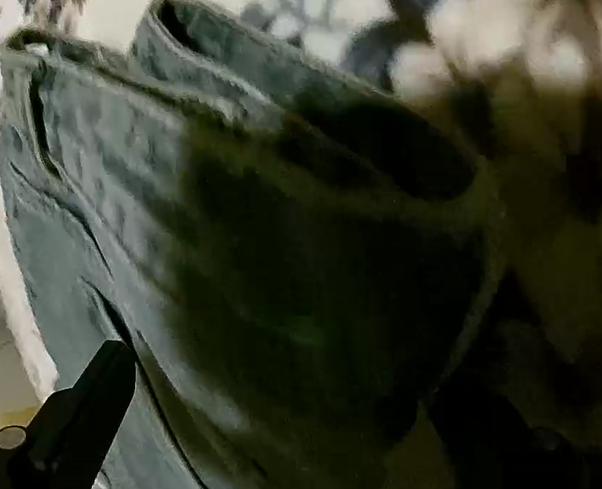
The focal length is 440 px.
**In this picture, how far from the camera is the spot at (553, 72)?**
0.078 m

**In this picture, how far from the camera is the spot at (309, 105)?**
0.112 m

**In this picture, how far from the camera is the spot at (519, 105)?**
0.084 m

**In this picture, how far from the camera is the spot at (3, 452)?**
0.062 m

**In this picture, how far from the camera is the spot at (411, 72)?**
0.100 m

